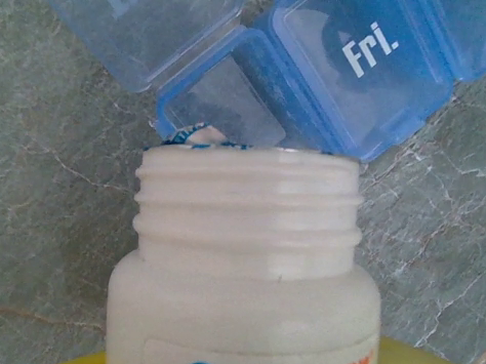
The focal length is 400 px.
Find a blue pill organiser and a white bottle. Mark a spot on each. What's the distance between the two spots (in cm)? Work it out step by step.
Blue pill organiser: pixel (358, 51), depth ≈ 8.1 cm
White bottle: pixel (244, 309), depth ≈ 5.1 cm
Difference across the image ≈ 5.0 cm
Depth difference = 8.1 - 5.1 = 3.0 cm
Total distance = √(difference across the image² + depth difference²) = √(5.0² + 3.0²) = 5.8 cm
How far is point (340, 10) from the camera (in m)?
0.078
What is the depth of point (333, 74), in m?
0.082
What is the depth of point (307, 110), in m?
0.085
